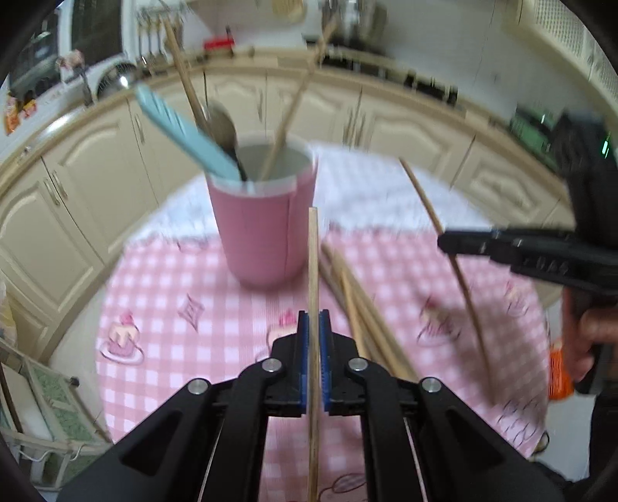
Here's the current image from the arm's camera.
**Question:** Order the spot at column 296, row 179 and the spot at column 153, row 297 by distance to the camera: which is closest? Reply in plain English.
**Answer:** The spot at column 296, row 179, I think.

**Question:** Order the spot at column 243, row 116 and the spot at column 386, row 147 by distance to the camera: which is closest? Reply in plain English.
**Answer:** The spot at column 386, row 147, I think.

**Question:** Order the spot at column 479, row 376 and the spot at column 450, row 287 by distance to the camera: which is closest? Reply in plain English.
**Answer:** The spot at column 479, row 376, I think.

**Question:** i need the depth for the spot at column 262, row 283
I need it in inches. Round it. Reply in plain English.
**Answer:** It's about 8 inches away.

**Question:** Find the distance between the spot at column 450, row 287 and the spot at column 262, row 283. I need it in inches. Round it. Reply in plain English.
**Answer:** 8 inches or so.

**Question:** Checking: how far is the spot at column 153, row 297 from the spot at column 296, row 179? I need it in inches. Round it. Reply in plain English.
**Answer:** That's roughly 7 inches.

**Question:** How far is the spot at column 386, row 147 located from the spot at column 243, row 116? I need it in inches. Round it. Reply in plain English.
**Answer:** Around 27 inches, point to point.

